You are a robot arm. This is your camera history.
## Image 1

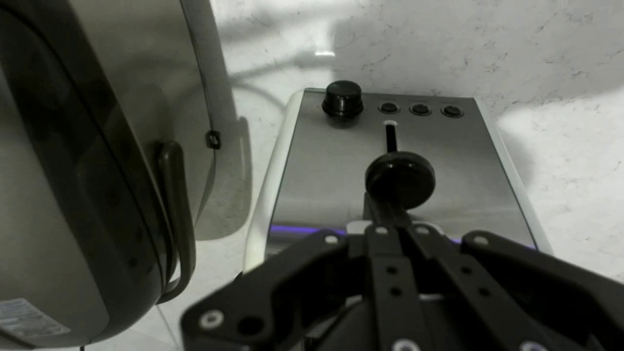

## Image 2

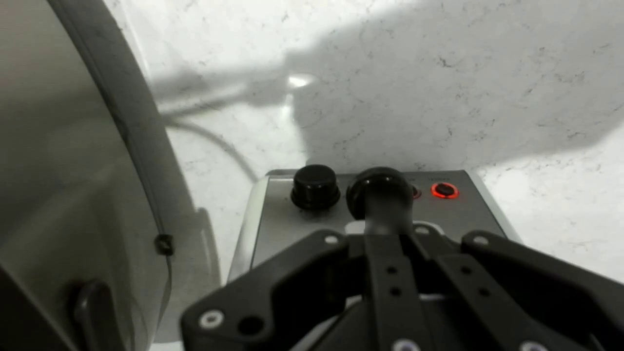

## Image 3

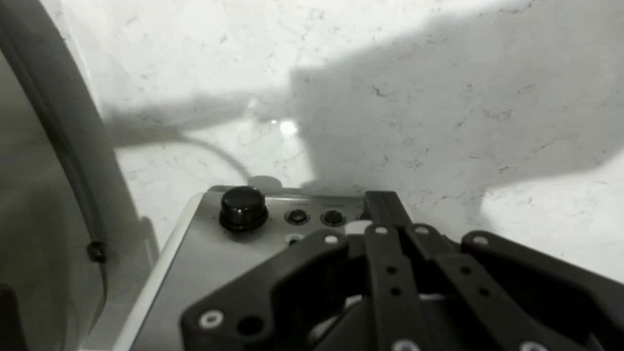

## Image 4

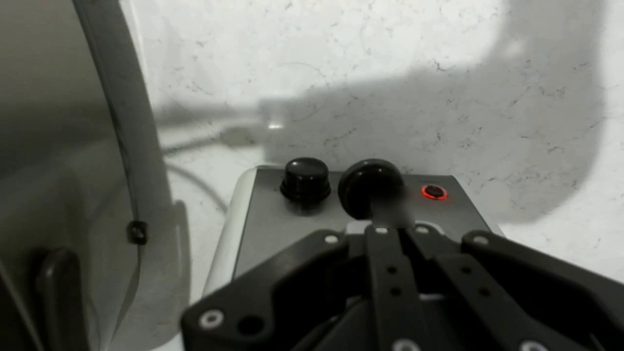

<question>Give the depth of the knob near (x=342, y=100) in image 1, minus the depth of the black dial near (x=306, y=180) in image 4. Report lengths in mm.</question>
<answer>49 millimeters.</answer>
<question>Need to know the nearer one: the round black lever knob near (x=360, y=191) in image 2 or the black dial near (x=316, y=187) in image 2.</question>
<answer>The round black lever knob.</answer>
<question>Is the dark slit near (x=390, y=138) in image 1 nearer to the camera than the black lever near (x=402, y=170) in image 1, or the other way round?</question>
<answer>The black lever.</answer>
